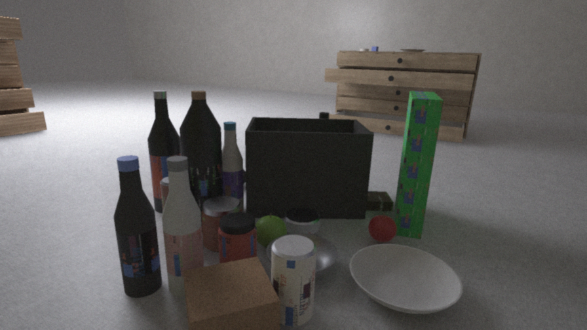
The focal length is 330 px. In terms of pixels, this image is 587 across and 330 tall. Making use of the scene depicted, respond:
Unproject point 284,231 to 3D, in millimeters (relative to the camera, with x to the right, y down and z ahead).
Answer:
(-20, 137, 689)

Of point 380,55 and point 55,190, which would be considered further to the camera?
point 380,55

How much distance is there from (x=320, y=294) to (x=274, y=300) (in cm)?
14.8

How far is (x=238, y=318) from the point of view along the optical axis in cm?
43.0

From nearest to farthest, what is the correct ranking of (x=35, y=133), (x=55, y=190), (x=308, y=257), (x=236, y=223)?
(x=308, y=257)
(x=236, y=223)
(x=55, y=190)
(x=35, y=133)

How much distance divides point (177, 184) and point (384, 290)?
390 millimetres

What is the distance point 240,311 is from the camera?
0.428 m

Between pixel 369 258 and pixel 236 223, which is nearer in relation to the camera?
pixel 236 223

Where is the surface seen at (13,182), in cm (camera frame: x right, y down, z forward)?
(-85.0, 5.3, 101.4)

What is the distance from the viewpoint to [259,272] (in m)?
0.506

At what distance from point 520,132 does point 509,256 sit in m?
1.643

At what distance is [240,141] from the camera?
62.94 inches

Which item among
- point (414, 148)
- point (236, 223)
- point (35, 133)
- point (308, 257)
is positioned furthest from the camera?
point (35, 133)

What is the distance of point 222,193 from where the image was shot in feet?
2.526

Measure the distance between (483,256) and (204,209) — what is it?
586 mm

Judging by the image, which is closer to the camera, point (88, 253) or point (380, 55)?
point (88, 253)

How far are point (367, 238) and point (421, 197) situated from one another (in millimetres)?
149

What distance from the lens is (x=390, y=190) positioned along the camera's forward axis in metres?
1.038

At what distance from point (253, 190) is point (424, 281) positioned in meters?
0.423

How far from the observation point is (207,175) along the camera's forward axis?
72.1 centimetres

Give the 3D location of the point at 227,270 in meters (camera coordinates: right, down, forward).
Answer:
(-0.101, 0.160, 0.509)

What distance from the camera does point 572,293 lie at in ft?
1.947

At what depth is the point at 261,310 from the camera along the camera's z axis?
1.443 feet
